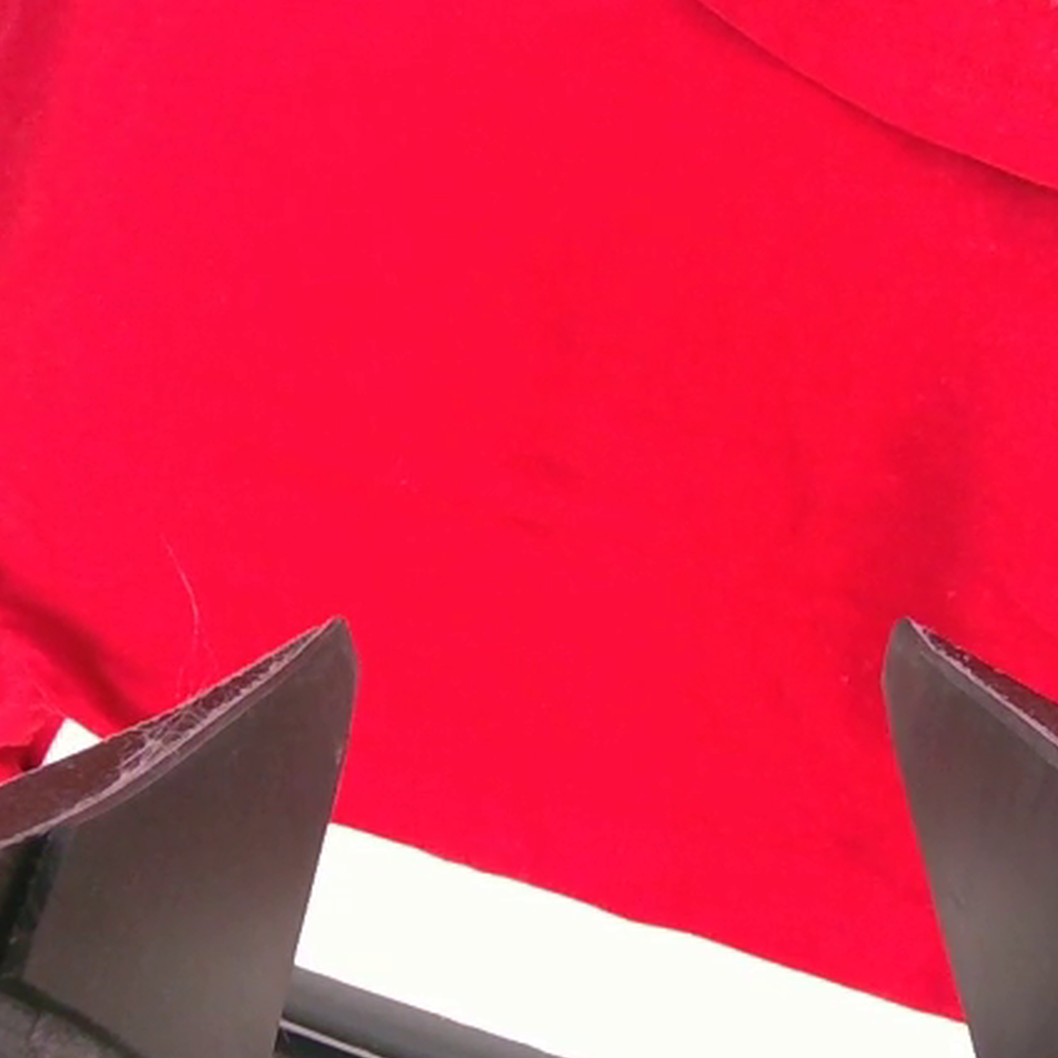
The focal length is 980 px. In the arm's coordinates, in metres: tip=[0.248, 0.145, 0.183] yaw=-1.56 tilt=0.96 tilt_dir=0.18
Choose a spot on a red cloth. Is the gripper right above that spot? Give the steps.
Red cloth: pixel (617, 308)
Spot straight below the gripper: (744, 618)
Error right in the picture ≈ -0.041 m
Error up in the picture ≈ 0.104 m
Picture right, in the arm's axes = (cos(yaw), sin(yaw)) = (cos(-1.56), sin(-1.56)) = (0.011, -1.000)
Picture up, in the arm's axes = (-sin(yaw), cos(yaw)) = (1.000, 0.011)
Move = error right × picture right + error up × picture up = -0.041 × (0.011, -1.000) + 0.104 × (1.000, 0.011) = (0.104, 0.042) m
New position = tip + move = (0.248, 0.145) + (0.104, 0.042) = (0.352, 0.187) m
Distance to move = √(0.104² + 0.042²) = 0.112 m
Lined up (within 0.02 m)? 0.112 ≥ 0.02, so no
